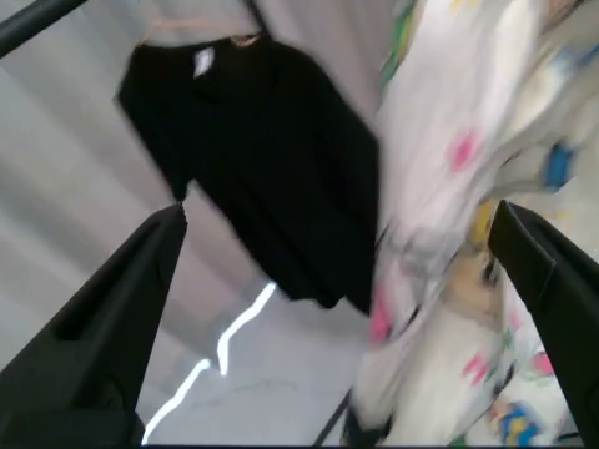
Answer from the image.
the spot at (161, 428) range from camera ... 1.384 meters
the spot at (6, 142) observed depth ... 0.927 meters
depth reading for the spot at (89, 182) ... 1.090 meters
far object the spot at (300, 101) vs the spot at (322, 196) ... The spot at (322, 196)
the spot at (307, 408) depth estimate ... 1.216 meters
depth reading for the spot at (233, 149) ... 0.646 meters
straight-line distance the spot at (307, 408) to the spot at (161, 428) ... 0.543 meters
distance from the spot at (89, 182) to the spot at (233, 149) ... 0.638 meters
